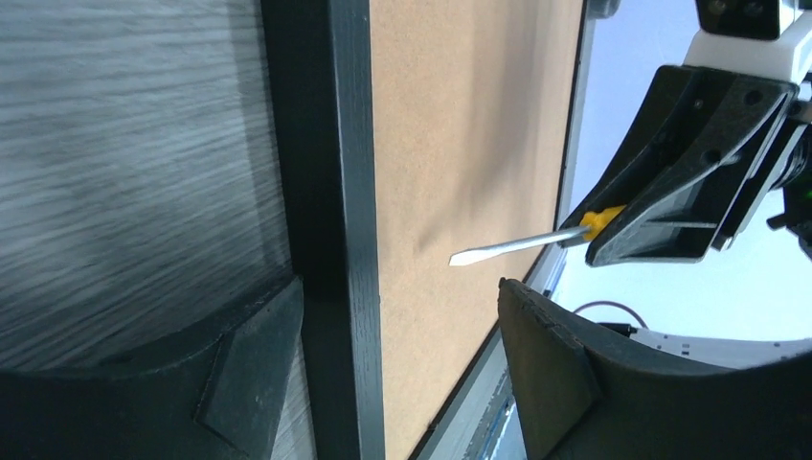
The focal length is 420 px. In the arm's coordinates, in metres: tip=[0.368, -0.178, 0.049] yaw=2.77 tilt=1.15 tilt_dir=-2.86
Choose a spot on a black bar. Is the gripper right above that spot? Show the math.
Black bar: at (317, 29)
Going straight down, the gripper lands at: (372, 276)
Offset right in the image ≈ -0.023 m
Offset up in the image ≈ 0.081 m
Image right, in the arm's axes = (cos(yaw), sin(yaw)) = (cos(2.77), sin(2.77)) = (-0.932, 0.363)
Image up, in the arm's axes = (-sin(yaw), cos(yaw)) = (-0.363, -0.932)
Move = offset right * image right + offset up * image up = -0.023 * (-0.932, 0.363) + 0.081 * (-0.363, -0.932) = (-0.008, -0.084) m
Target = tip + move = (0.368, -0.178) + (-0.008, -0.084) = (0.360, -0.262) m
Distance to move = sqrt((-0.008)^2 + (-0.084)^2) = 0.084 m
Lined up (within 0.02 m)? 0.084 >= 0.02, so no
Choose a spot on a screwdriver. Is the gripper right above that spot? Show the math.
Screwdriver: at (596, 219)
Going straight down, the gripper lands at: (372, 276)
Offset right in the image ≈ 0.131 m
Offset up in the image ≈ 0.001 m
Image right, in the arm's axes = (cos(yaw), sin(yaw)) = (cos(2.77), sin(2.77)) = (-0.932, 0.363)
Image up, in the arm's axes = (-sin(yaw), cos(yaw)) = (-0.363, -0.932)
Move = offset right * image right + offset up * image up = 0.131 * (-0.932, 0.363) + 0.001 * (-0.363, -0.932) = (-0.122, 0.047) m
Target = tip + move = (0.368, -0.178) + (-0.122, 0.047) = (0.246, -0.131) m
Distance to move = sqrt((-0.122)^2 + 0.047^2) = 0.131 m
Lined up (within 0.02 m)? 0.131 >= 0.02, so no
